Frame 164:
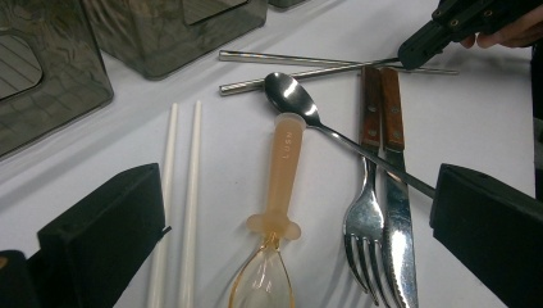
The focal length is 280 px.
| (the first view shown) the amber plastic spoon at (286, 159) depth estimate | 6 inches |
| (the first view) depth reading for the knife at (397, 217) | 6 inches |
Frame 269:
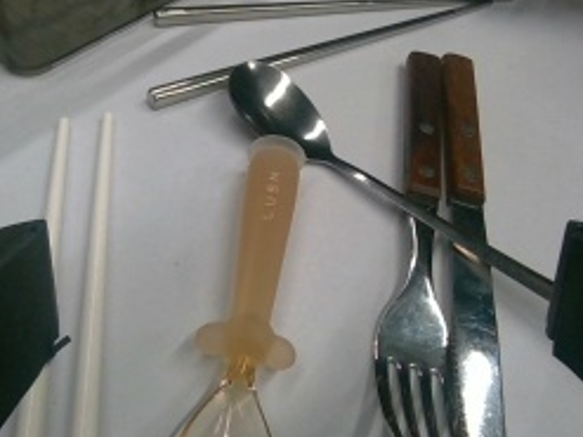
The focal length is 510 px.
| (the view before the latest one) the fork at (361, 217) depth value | 6 inches |
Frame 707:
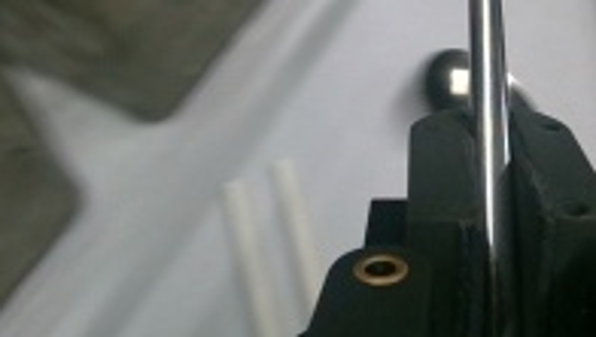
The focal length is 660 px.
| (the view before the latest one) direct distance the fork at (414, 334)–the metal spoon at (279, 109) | 4 inches |
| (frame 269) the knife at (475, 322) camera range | 6 inches |
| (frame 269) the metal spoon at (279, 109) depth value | 8 inches |
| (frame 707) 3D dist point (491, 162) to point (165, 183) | 5 inches |
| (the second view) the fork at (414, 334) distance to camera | 6 inches |
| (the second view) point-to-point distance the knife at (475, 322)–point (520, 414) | 1 inch |
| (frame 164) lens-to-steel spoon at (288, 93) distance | 8 inches |
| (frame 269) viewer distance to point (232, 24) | 10 inches |
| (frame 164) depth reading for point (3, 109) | 5 inches |
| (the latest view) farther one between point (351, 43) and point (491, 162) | Point (351, 43) |
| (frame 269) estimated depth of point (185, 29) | 10 inches |
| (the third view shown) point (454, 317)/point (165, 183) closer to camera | Point (454, 317) |
